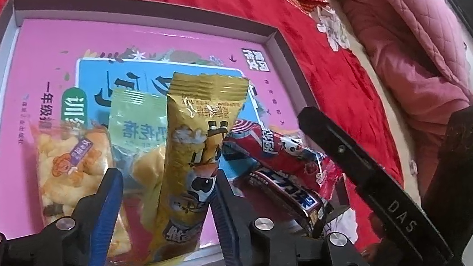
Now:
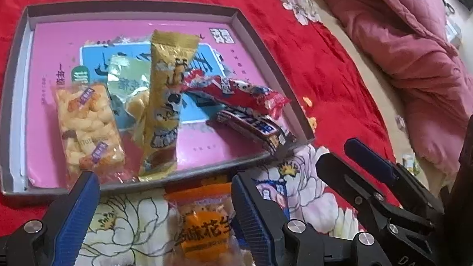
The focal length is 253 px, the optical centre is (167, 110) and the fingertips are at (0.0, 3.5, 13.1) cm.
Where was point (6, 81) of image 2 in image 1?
out of view
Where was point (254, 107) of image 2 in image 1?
[300, 175]
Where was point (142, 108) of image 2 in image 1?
[155, 177]
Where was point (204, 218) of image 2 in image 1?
out of view
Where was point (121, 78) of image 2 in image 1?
[127, 123]
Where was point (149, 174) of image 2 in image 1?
[159, 262]
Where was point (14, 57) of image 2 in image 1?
out of view
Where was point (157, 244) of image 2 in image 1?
out of view
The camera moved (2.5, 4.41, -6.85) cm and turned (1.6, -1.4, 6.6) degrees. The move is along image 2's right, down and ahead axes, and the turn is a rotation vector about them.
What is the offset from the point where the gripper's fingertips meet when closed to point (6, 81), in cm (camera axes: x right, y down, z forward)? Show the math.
Match in image 1: out of view, so can't triangulate
Estimated depth ≈ 19.6 cm
Right of the camera ≈ -14.7 cm
Down from the camera ≈ -2.6 cm
From the fingertips = (right, down, depth) - fingertips = (-14.7, -2.6, 19.6) - (0.0, 3.5, 13.1) = (-14.7, -6.1, 6.5) cm
Between the fingers? no
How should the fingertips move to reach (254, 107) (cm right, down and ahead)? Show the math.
Match in image 1: (300, 175)
Lens distortion: too large to triangulate
Estimated depth ≈ 23.3 cm
Right of the camera ≈ 8.4 cm
Down from the camera ≈ -0.3 cm
From the fingertips = (right, down, depth) - fingertips = (8.4, -0.3, 23.3) - (0.0, 3.5, 13.1) = (8.4, -3.8, 10.2) cm
Between the fingers? no
